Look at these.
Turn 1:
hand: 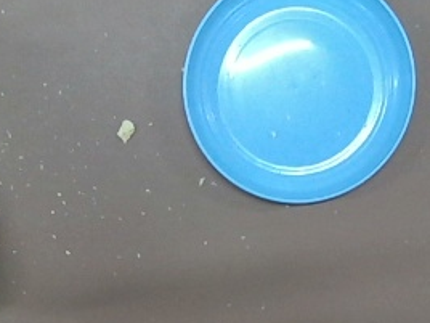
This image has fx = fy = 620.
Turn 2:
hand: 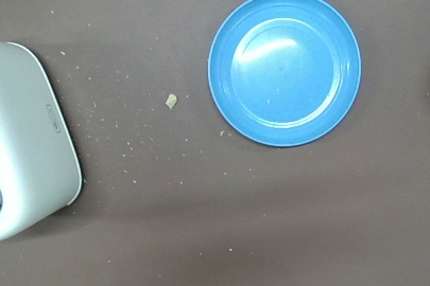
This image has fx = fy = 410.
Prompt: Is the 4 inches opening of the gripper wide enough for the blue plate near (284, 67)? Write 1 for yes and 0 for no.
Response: 0

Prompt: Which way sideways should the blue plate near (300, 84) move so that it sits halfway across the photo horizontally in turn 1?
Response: Left.

